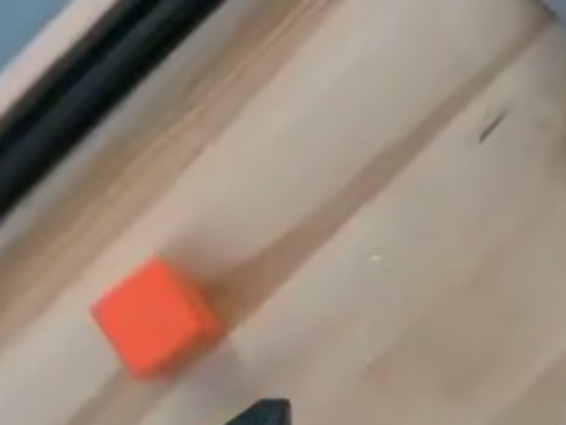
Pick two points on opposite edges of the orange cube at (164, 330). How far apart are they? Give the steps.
True span: about 3.5 cm
Opposite edges: (126, 279), (186, 359)
Apparent span = sqrt((186 - 126)^2 + (359 - 279)^2) = 100 px
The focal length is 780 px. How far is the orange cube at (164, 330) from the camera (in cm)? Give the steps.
Depth = focal length * true span / apparent span = 780 * 3.5 / 100 = 27.3 cm
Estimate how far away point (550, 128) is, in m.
0.282
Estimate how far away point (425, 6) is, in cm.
29.0
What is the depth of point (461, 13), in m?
0.289
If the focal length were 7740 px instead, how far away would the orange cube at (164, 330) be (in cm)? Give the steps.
Depth = focal length * true span / apparent span = 7740 * 3.5 / 100 = 270.9 cm
